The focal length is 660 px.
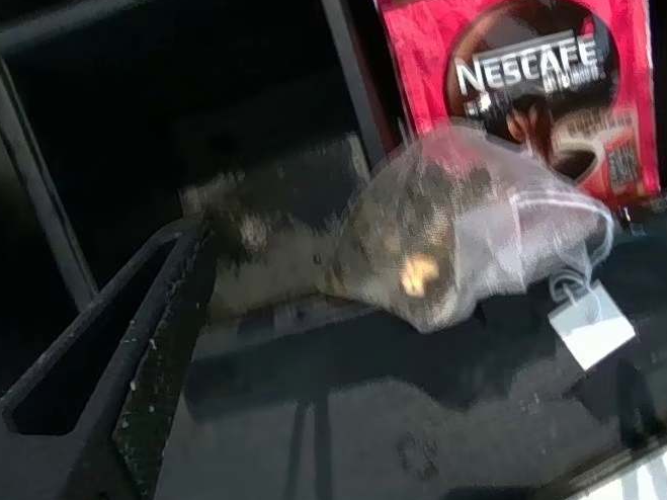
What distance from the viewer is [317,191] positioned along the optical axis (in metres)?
0.22

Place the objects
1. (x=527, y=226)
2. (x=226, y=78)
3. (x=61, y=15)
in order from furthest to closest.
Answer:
1. (x=226, y=78)
2. (x=61, y=15)
3. (x=527, y=226)

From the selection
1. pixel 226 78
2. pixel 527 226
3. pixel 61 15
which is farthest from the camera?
pixel 226 78

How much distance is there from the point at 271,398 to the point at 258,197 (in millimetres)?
68

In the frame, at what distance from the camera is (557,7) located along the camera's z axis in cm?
15.9

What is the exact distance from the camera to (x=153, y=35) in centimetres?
16.8

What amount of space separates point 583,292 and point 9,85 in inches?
6.80

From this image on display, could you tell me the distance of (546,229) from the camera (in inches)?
4.96

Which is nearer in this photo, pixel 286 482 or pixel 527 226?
pixel 527 226

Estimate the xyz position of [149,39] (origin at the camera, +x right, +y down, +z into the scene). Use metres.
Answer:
(-0.044, -0.051, 0.169)

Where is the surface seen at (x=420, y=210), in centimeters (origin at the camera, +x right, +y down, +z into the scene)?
(1.8, -0.8, 13.4)

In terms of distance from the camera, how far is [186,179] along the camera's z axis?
22.5 centimetres

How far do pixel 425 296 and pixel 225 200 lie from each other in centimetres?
10.4

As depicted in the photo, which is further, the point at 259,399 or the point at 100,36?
the point at 259,399

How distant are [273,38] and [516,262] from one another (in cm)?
10.1

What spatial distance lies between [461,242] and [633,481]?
5.48 inches

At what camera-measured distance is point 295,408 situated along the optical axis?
22.6 cm

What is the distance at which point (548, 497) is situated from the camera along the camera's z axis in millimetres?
211

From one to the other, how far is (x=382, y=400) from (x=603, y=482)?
0.257ft

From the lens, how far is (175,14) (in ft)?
0.53

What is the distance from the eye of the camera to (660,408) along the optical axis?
207 millimetres

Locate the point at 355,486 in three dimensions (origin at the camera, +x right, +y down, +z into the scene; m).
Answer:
(0.008, 0.080, 0.221)

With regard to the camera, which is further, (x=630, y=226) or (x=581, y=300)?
(x=581, y=300)
